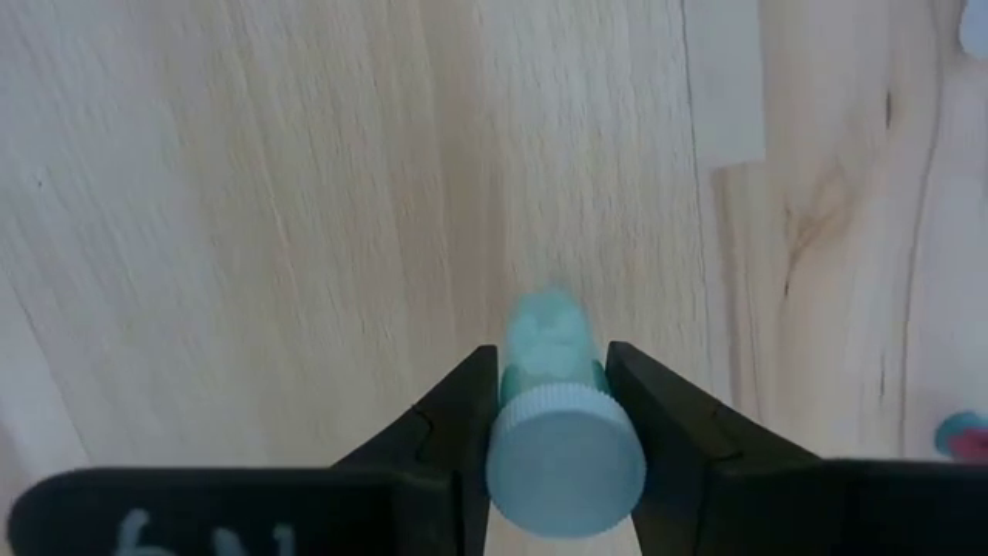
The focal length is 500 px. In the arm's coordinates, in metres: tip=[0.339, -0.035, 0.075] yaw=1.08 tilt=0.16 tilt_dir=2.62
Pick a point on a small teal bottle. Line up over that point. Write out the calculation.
Small teal bottle: pixel (550, 355)
Where the gripper would land: (550, 366)
Error right in the picture: about 0.000 m
Error up in the picture: about 0.004 m
Picture right, in the arm's axes = (cos(yaw), sin(yaw)) = (cos(1.08), sin(1.08)) = (0.471, 0.882)
Picture up, in the arm's axes = (-sin(yaw), cos(yaw)) = (-0.882, 0.471)
Move = error right * picture right + error up * picture up = 0.000 * (0.471, 0.882) + 0.004 * (-0.882, 0.471) = (-0.004, 0.002) m
Goal = tip + move = (0.339, -0.035) + (-0.004, 0.002) = (0.335, -0.033) m
Distance to move = sqrt((-0.004)^2 + 0.002^2) = 0.004 m
Already lined up (within 0.02 m)? 0.004 < 0.02, so yes
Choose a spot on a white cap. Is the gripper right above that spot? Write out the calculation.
White cap: pixel (564, 462)
Where the gripper would land: (550, 366)
Error right in the picture: about 0.000 m
Error up in the picture: about -0.006 m
Picture right, in the arm's axes = (cos(yaw), sin(yaw)) = (cos(1.08), sin(1.08)) = (0.471, 0.882)
Picture up, in the arm's axes = (-sin(yaw), cos(yaw)) = (-0.882, 0.471)
Move = error right * picture right + error up * picture up = 0.000 * (0.471, 0.882) + (-0.006) * (-0.882, 0.471) = (0.005, -0.003) m
Goal = tip + move = (0.339, -0.035) + (0.005, -0.003) = (0.344, -0.038) m
Distance to move = sqrt(0.005^2 + (-0.003)^2) = 0.006 m
Lined up (within 0.02 m)? 0.006 < 0.02, so yes
